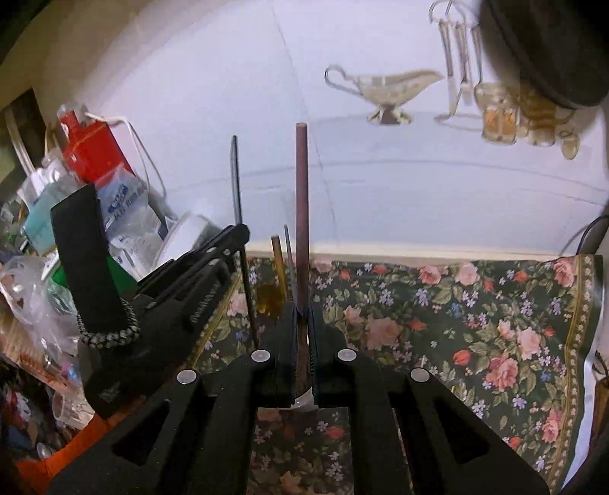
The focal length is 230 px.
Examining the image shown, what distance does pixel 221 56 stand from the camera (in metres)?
0.21

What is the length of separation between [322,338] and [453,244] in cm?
34.2

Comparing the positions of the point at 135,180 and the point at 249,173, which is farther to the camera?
the point at 135,180

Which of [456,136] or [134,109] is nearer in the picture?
[456,136]

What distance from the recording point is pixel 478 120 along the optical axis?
0.18m

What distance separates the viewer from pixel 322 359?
3.11 inches

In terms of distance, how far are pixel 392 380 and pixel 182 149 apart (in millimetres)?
426

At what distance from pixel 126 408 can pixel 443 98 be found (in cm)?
37.1

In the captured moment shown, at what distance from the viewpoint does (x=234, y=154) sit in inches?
12.65

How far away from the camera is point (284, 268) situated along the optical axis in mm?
243

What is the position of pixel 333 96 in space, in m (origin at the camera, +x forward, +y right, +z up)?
(0.228, 0.042, 0.181)

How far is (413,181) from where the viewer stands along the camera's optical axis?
27.5cm

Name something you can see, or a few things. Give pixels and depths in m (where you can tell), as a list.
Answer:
- glass gravy boat (385,89)
- amber stick (278,262): 0.242 m
- round brown stick (302,214)

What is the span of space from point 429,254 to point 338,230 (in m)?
0.16

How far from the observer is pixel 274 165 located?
32.7cm

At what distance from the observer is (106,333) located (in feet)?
0.26

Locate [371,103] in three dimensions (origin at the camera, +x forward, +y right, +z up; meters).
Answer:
(0.220, 0.085, 0.170)
